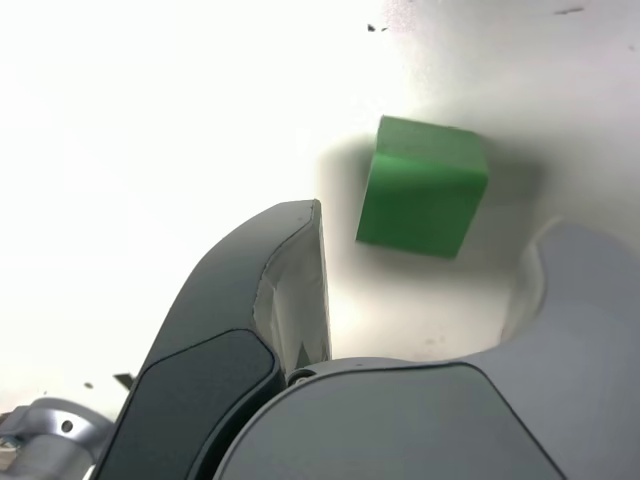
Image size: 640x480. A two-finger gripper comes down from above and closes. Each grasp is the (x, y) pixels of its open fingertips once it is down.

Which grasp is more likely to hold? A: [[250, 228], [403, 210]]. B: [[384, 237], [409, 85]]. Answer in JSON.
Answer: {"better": "B", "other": "finger_hits_object"}

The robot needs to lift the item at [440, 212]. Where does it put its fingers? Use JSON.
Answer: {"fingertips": [[343, 160], [489, 189]]}

